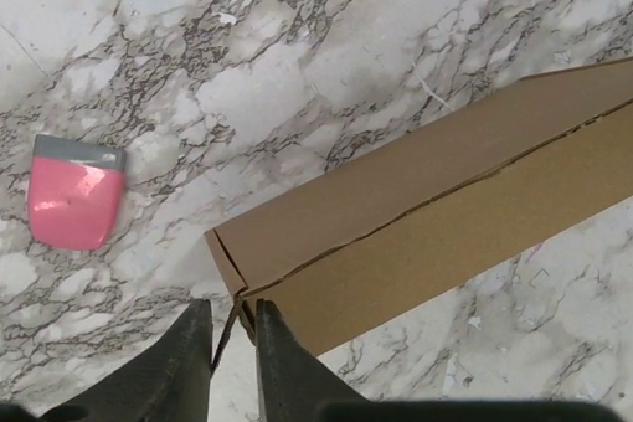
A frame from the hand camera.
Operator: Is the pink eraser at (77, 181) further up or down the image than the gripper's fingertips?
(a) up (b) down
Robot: (a)
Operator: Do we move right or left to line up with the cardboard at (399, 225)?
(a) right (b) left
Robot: (a)
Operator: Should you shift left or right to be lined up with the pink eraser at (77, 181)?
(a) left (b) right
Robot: (a)
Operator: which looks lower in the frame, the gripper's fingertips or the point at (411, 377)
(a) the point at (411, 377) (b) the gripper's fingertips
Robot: (a)
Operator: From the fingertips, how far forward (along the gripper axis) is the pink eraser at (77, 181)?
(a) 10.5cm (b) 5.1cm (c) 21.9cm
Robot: (a)
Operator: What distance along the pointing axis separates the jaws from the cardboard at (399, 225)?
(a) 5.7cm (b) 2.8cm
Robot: (b)
